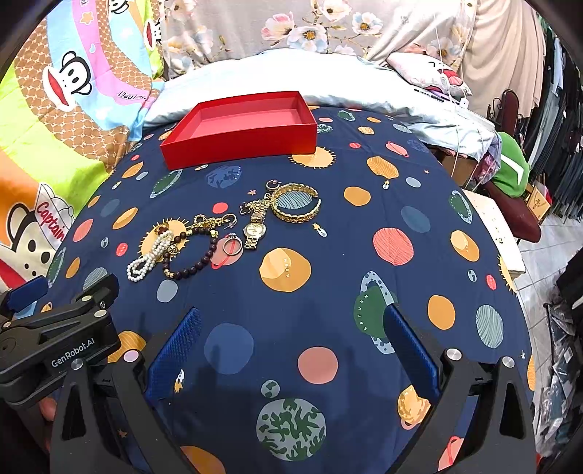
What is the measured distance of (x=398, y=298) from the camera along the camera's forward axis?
18.6 centimetres

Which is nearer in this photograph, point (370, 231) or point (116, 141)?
point (370, 231)

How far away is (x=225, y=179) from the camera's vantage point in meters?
0.28

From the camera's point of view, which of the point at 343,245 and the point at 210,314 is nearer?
the point at 210,314

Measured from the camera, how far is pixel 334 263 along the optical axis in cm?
21.1

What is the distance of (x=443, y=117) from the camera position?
0.49 m

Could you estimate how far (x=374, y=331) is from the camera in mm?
168

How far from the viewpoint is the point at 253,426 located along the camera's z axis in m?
0.12

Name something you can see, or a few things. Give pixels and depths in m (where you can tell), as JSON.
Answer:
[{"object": "pale blue pillow", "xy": [292, 80], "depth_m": 0.575}, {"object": "silver ring", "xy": [232, 246]}, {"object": "empty red box", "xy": [241, 128]}, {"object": "gold watch", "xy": [255, 226], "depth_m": 0.234}, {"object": "white pearl bracelet", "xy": [148, 257]}, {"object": "dark bead bracelet", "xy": [190, 255]}]

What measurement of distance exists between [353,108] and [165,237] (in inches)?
20.92

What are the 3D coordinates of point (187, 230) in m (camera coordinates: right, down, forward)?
(-0.121, -0.017, 0.240)

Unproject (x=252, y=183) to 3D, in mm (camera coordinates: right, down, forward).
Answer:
(-53, -82, 288)

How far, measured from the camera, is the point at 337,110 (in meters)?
0.47

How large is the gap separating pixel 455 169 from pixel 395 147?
414mm

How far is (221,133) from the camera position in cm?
28.3

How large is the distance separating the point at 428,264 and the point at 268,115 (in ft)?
1.45

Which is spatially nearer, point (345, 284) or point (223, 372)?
point (223, 372)
